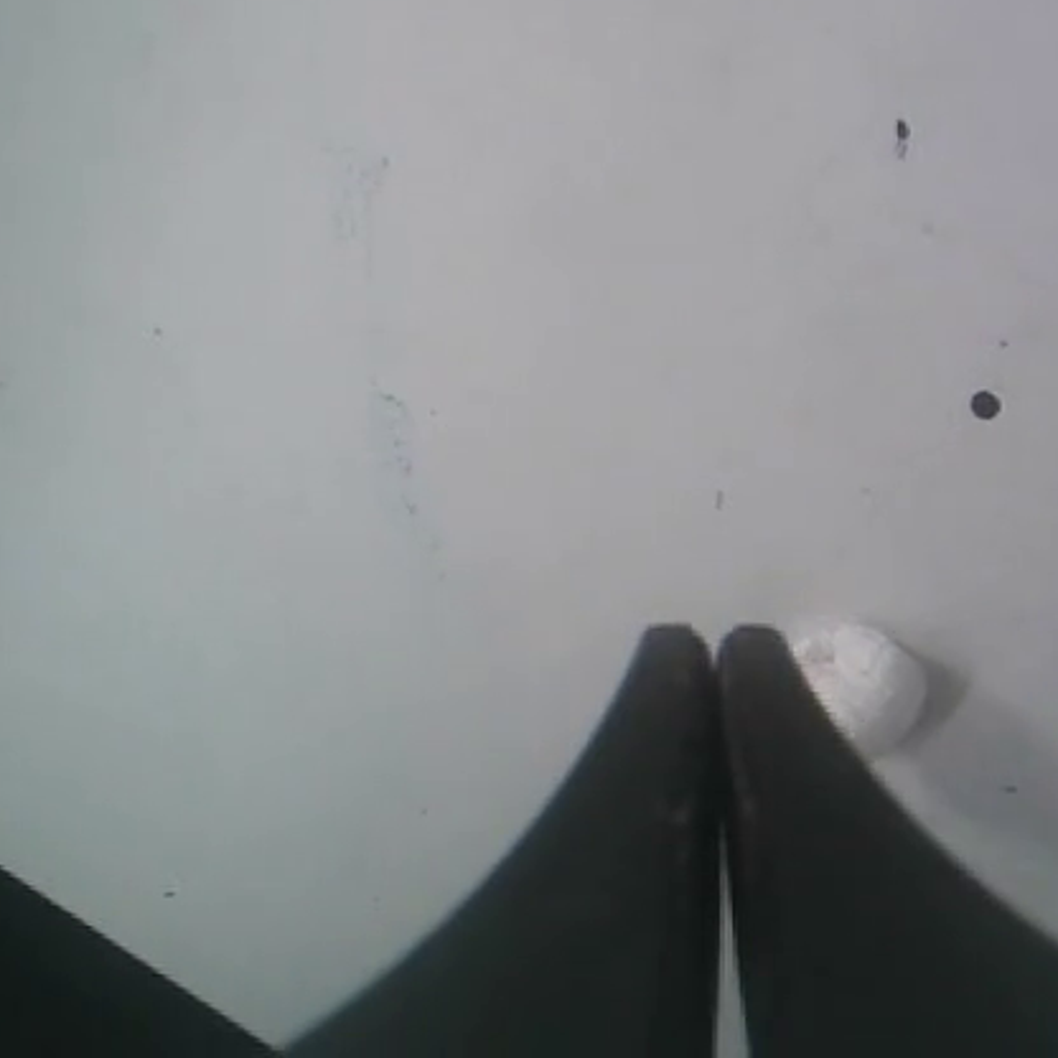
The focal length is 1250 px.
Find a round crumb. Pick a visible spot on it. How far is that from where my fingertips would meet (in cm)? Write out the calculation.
Where the fingertips would meet: at (705, 747), depth ≈ 12.0 cm
Round crumb: at (868, 685), depth ≈ 19.1 cm
Forward = object depth - fingertip depth = 19.1 - 12.0 = 7.1 cm
Right of the fingertips ≈ 2.6 cm
Down from the fingertips ≈ 1.0 cm
Total distance = √(forward² + right² + down²) = √(7.1² + 2.6² + 1.0²) = 7.6 cm
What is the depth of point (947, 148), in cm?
18.0
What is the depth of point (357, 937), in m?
0.242
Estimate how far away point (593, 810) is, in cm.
8.5
